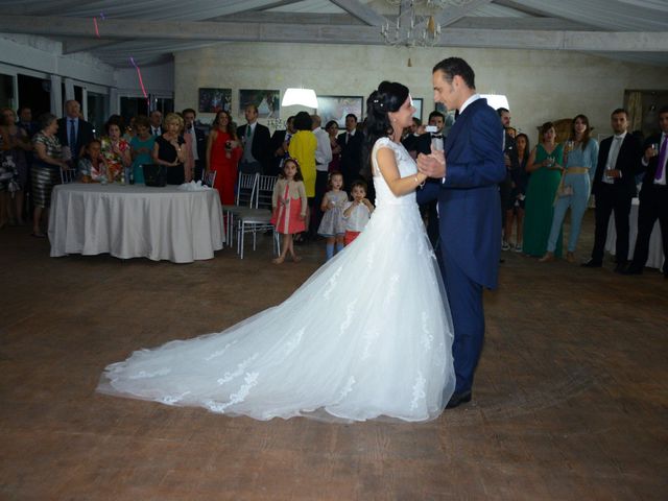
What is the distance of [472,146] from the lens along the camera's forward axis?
2844mm

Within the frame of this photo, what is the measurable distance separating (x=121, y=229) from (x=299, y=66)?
900 cm

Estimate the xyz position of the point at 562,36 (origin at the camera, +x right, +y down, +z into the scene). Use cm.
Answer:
(376, -354, 1128)

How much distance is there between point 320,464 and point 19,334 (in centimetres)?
244

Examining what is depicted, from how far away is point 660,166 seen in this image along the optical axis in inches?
264

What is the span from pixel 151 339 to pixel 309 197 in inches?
167

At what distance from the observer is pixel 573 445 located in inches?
111

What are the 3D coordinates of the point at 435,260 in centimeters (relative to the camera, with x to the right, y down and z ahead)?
(49, 5, 330)

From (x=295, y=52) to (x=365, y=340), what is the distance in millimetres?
12363

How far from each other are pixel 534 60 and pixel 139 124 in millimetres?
9910

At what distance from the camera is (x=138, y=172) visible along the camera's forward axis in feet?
24.6

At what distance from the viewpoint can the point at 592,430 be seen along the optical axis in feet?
9.74

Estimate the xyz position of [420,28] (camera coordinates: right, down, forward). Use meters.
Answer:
(1.38, -3.56, 10.97)

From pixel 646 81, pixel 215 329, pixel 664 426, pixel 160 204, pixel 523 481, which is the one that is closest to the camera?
pixel 523 481

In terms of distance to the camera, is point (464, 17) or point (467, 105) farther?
point (464, 17)

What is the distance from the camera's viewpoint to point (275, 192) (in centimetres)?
681

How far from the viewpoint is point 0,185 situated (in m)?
8.50

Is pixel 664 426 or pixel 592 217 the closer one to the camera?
pixel 664 426

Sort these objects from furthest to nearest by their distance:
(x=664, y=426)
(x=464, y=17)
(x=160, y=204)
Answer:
(x=464, y=17), (x=160, y=204), (x=664, y=426)

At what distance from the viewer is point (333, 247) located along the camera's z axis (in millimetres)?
6473

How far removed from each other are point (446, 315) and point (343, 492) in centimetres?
108

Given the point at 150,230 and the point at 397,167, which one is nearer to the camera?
the point at 397,167

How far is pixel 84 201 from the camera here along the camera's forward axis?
20.9 ft
